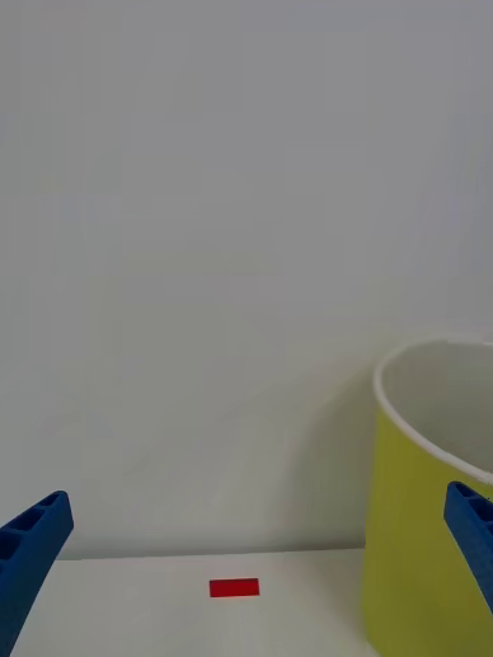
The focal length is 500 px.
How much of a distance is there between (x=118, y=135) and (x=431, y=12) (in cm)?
22.0

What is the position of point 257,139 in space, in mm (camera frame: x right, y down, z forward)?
(8, -130, 352)

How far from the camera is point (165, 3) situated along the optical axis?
31.9 cm

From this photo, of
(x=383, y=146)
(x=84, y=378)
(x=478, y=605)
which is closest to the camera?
(x=478, y=605)

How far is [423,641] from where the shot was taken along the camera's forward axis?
34.3cm

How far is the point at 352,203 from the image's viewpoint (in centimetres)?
37.3

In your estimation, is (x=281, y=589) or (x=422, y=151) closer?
(x=422, y=151)

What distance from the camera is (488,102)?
35.4 cm

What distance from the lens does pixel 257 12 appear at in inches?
12.77

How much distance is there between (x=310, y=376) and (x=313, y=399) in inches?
0.92

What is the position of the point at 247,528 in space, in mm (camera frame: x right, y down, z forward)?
(1, 201, 490)

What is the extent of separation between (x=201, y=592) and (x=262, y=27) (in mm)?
450

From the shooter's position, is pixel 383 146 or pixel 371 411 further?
pixel 371 411

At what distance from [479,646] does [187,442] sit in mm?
270

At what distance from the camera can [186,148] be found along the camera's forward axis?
351 millimetres

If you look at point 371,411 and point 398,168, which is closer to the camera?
point 398,168

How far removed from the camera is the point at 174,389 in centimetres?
42.2

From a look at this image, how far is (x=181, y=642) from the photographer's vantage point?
39.7cm

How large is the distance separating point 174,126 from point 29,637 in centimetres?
41.3

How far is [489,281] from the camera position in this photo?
405 mm

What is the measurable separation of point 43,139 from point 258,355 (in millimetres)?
219

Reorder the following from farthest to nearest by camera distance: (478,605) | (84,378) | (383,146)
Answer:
(84,378)
(383,146)
(478,605)

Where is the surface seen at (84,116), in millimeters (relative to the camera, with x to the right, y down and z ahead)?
(-106, -139, 340)
